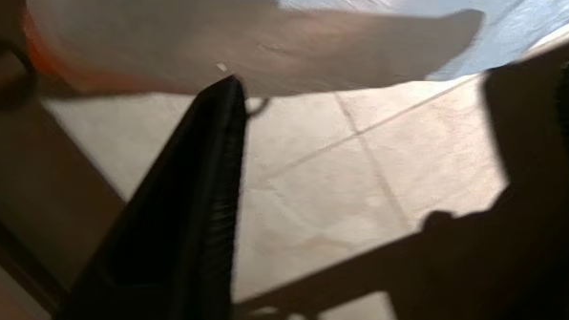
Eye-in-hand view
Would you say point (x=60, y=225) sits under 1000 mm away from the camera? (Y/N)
Y
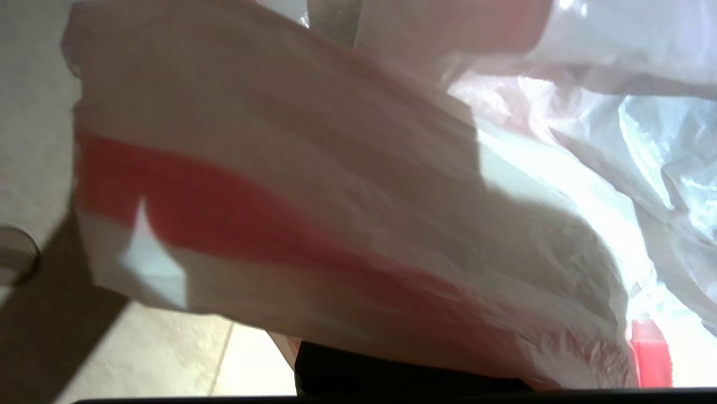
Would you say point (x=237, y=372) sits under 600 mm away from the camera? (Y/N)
Y
